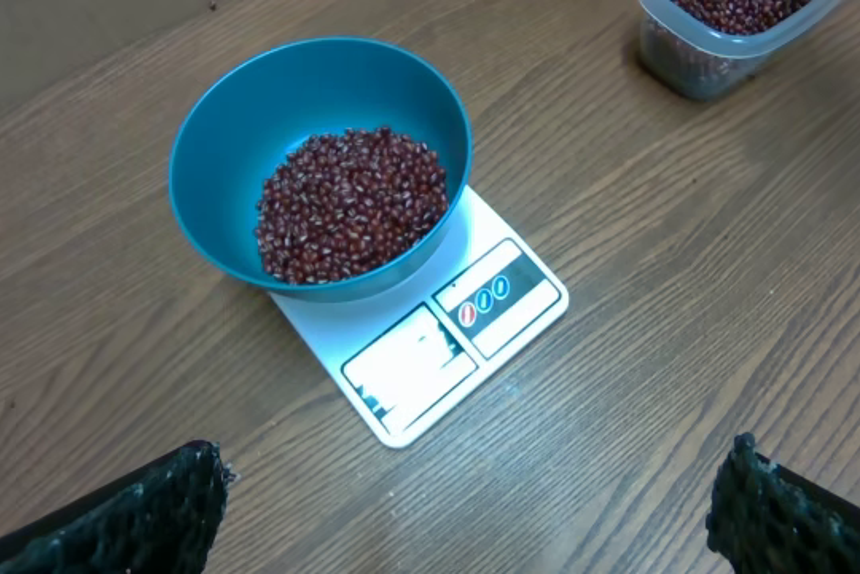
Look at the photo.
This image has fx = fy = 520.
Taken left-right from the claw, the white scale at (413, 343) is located 0.039m left.
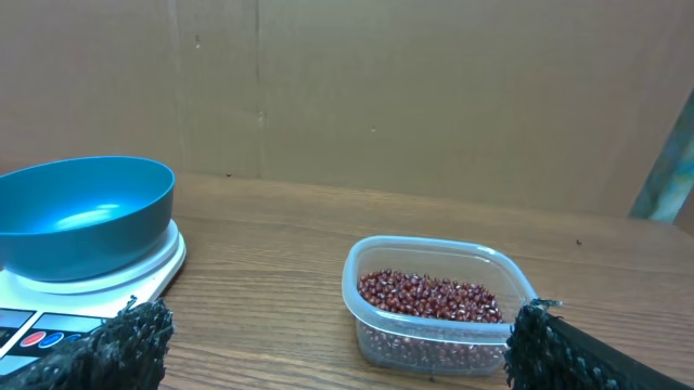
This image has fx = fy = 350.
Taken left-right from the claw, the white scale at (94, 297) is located 0.225m left.
